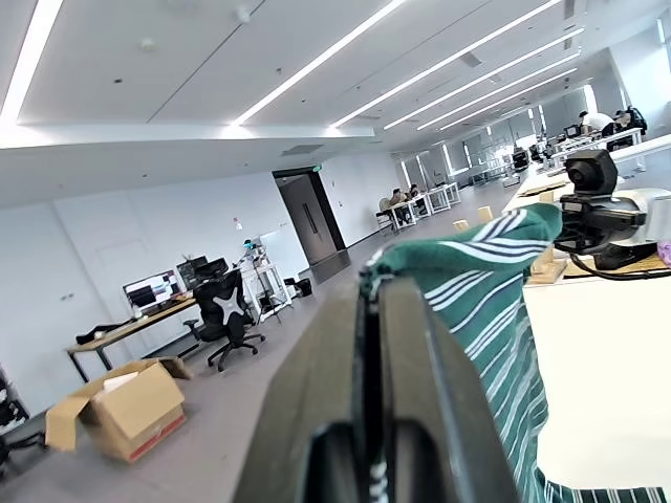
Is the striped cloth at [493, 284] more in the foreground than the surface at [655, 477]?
yes
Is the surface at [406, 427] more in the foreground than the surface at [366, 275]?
yes
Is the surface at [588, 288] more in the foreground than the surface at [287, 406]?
no
